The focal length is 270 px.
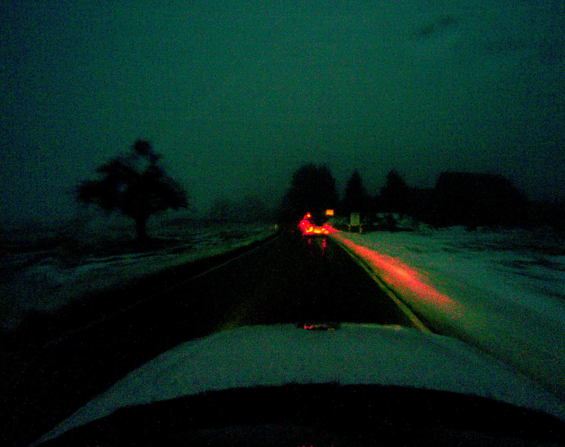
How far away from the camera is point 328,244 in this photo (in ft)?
113

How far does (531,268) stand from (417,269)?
13.0ft

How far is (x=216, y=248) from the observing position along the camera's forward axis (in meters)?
14.9

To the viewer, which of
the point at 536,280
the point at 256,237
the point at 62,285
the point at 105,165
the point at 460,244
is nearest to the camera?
the point at 536,280

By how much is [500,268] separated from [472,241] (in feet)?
40.3

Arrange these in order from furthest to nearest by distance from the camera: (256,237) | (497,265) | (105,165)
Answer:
(256,237) → (105,165) → (497,265)

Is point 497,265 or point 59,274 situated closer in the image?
point 497,265

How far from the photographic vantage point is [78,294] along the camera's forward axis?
582 centimetres

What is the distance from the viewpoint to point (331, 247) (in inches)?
1343

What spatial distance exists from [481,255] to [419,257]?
2971mm

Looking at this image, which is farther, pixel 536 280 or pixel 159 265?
pixel 159 265

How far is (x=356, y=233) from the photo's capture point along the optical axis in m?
27.2

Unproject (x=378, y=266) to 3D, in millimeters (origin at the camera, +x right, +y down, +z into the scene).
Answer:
(3184, 1371, 8539)

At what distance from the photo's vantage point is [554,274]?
6415 millimetres

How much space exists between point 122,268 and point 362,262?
828 cm

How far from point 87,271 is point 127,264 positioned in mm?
1193

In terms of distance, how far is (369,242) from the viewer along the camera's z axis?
56.4 ft

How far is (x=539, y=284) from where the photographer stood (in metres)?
5.62

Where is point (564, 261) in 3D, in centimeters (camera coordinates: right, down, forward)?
(929, 125, 785)

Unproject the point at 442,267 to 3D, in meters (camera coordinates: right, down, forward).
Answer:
(5.00, 1.34, 7.87)

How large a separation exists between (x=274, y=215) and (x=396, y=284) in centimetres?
3018

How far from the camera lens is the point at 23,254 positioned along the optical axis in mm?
14753

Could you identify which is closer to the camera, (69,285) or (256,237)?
(69,285)
